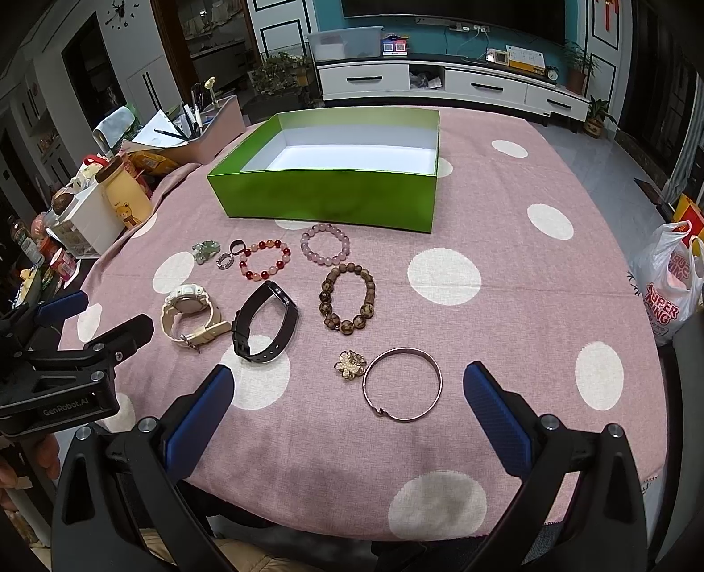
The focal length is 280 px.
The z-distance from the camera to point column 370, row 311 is 234 mm.
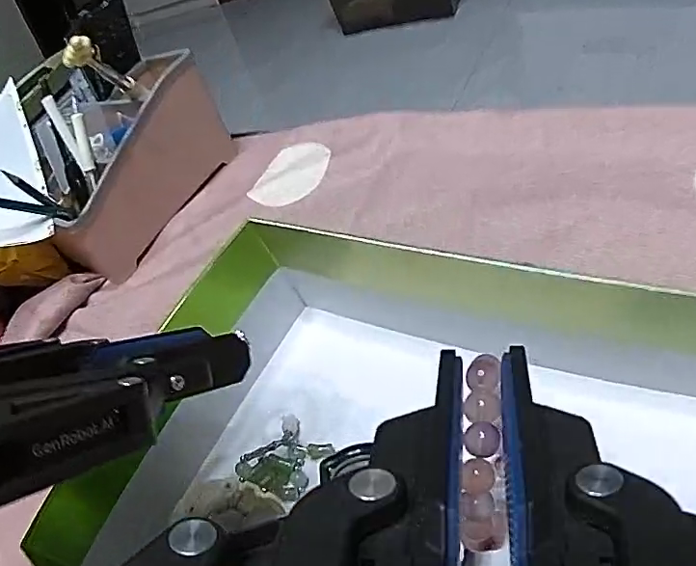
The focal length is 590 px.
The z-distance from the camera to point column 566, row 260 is 302 mm.
